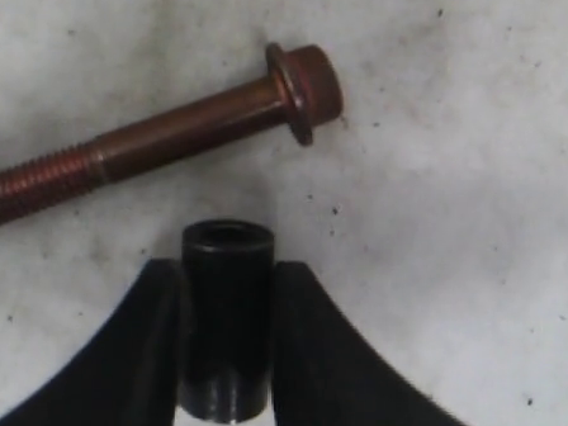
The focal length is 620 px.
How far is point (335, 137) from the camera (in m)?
0.13
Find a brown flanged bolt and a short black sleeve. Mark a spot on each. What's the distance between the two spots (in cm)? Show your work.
Brown flanged bolt: at (151, 137), depth ≈ 11.3 cm
Short black sleeve: at (226, 348), depth ≈ 10.7 cm
Offset across the image ≈ 3.8 cm
Depth offset = 11.3 - 10.7 = 0.6 cm
Straight-line distance = √(offset across the image² + depth offset²) = √(3.8² + 0.6²) = 3.8 cm
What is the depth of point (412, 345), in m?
0.14
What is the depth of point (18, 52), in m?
0.12
